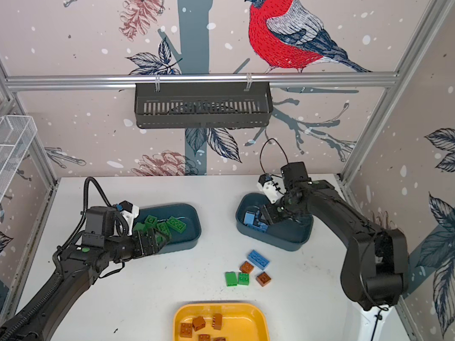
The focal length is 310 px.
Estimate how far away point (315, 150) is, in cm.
120.5
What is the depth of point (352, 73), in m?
0.97
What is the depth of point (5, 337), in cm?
41.7
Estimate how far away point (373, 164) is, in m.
1.12
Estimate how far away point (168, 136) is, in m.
1.16
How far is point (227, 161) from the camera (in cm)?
125.3
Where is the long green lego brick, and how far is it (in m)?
(174, 222), 1.086 m
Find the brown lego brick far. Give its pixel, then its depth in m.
(262, 278), 0.946 m
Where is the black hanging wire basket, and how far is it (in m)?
(157, 104), 0.977 m
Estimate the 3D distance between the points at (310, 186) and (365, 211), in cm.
59.6
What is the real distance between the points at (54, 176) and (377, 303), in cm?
117.8
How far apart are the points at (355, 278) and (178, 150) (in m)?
0.81
